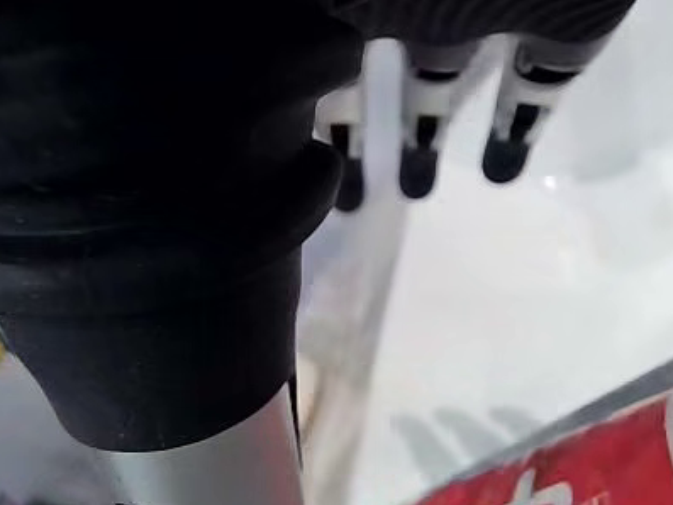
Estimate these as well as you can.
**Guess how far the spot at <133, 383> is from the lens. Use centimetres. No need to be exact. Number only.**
6

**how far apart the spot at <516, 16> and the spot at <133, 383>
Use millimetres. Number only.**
71

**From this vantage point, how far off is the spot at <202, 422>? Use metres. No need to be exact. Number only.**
0.07

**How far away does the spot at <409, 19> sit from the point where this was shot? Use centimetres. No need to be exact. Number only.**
7

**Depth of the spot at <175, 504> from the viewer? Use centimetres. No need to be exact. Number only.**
8

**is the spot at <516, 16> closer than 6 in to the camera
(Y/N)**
Y

